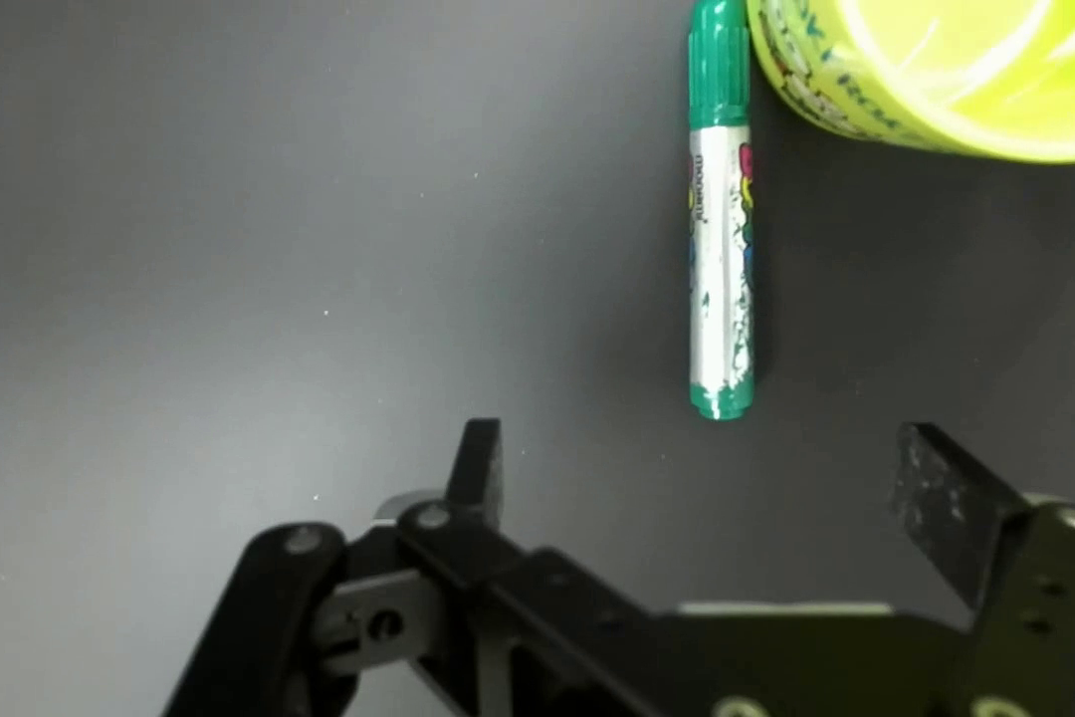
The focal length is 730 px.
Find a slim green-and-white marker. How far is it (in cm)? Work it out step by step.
Position in the image: (721, 265)
Endpoints: (689, 210), (752, 210)
Apparent span = 752 - 689 = 63 px
Actual span ≈ 1.7 cm
Distance from the camera = focal length · actual span / apparent span = 730 · 1.7 / 63 = 19.7 cm
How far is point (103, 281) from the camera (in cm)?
24.9
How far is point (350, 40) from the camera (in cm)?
21.7
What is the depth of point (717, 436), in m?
0.249
